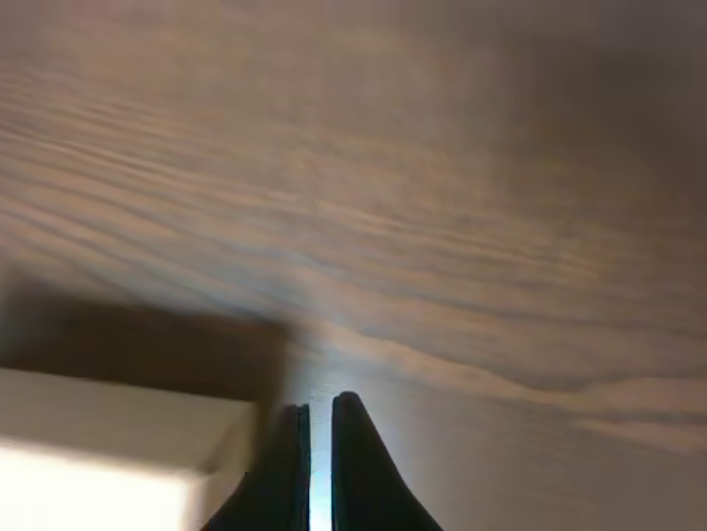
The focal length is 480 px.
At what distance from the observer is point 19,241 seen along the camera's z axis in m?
0.29

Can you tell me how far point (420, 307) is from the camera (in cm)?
28.0

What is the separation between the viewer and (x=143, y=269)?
0.28 metres

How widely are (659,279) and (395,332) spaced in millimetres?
146

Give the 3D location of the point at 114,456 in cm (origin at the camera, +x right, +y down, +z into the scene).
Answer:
(-9.9, 7.9, 18.9)

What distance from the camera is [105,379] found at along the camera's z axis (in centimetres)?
28.6

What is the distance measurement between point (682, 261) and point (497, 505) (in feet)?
0.56

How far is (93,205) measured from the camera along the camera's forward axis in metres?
0.28

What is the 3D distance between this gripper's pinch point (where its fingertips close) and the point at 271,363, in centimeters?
19.4

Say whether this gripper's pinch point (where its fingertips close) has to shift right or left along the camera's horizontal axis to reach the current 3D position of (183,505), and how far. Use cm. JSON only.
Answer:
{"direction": "left", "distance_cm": 5.8}

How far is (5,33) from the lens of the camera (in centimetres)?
28.4

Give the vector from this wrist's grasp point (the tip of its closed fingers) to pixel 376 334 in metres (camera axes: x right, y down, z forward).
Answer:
(0.021, 0.005, 0.186)

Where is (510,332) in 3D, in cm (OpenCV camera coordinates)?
(8.8, 3.8, 27.8)

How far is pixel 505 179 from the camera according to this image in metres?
0.28

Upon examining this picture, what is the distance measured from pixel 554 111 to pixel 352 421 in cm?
24.9

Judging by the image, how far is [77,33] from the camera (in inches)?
11.12

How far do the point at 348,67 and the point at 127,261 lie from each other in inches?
7.00

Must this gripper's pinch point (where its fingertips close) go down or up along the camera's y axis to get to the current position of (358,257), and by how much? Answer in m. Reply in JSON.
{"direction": "up", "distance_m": 0.039}

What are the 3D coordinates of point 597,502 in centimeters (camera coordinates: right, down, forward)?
(13.5, 13.2, 27.8)

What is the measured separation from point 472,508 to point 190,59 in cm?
31.2

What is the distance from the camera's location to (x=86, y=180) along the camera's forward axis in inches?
11.19

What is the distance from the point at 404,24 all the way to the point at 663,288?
0.21m
